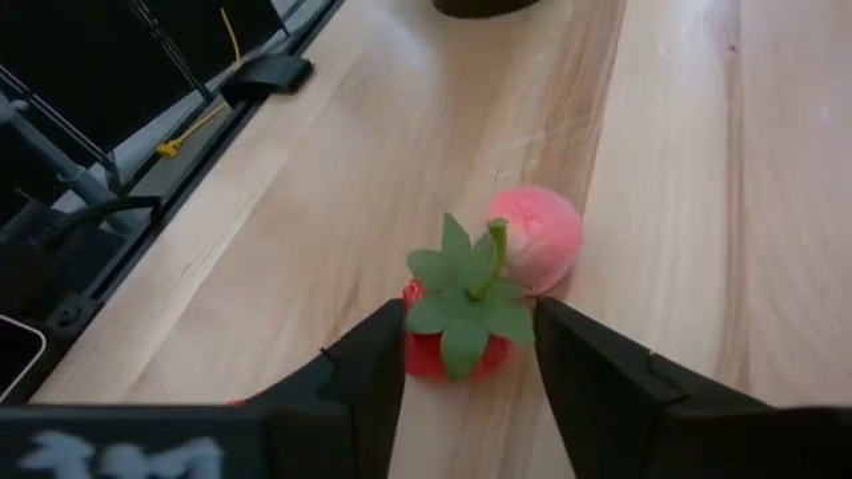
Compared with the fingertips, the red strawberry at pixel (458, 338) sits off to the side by 0.003 metres left.
